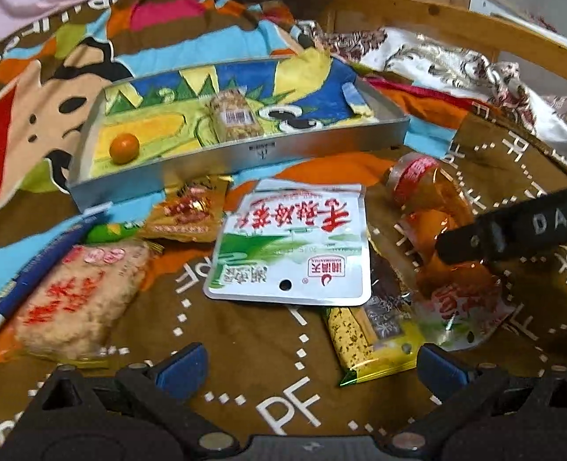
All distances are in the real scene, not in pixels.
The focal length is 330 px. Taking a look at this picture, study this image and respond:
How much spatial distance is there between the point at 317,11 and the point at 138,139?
653mm

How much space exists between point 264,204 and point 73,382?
0.561 ft

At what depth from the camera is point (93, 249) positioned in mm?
206

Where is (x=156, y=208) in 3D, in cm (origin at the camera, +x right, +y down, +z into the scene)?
(-10.0, -1.9, 24.5)

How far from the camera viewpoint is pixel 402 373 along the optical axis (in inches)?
6.05

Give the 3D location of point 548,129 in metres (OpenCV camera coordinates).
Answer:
(0.299, -0.128, 0.273)

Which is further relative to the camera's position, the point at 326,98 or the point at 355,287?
the point at 326,98

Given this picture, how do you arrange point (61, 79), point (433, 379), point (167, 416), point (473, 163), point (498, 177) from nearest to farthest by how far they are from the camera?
point (167, 416) < point (433, 379) < point (498, 177) < point (473, 163) < point (61, 79)

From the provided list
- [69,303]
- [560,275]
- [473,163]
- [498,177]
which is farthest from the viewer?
[473,163]

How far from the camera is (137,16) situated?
46.5cm

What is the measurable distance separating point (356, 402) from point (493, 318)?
0.346ft

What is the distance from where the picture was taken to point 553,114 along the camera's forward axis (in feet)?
0.89

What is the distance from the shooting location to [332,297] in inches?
6.96

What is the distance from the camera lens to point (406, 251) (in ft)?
0.71

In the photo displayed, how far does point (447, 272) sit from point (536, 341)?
7.9 cm

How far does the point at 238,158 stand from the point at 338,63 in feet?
0.88

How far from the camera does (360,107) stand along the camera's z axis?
38.7 cm

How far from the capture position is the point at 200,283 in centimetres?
19.6

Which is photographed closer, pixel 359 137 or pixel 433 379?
pixel 433 379

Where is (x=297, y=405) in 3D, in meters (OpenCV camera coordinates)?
(0.005, 0.083, 0.141)

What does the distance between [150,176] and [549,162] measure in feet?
1.29

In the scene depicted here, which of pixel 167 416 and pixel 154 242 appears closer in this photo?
pixel 167 416

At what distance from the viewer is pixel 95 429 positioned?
53 mm
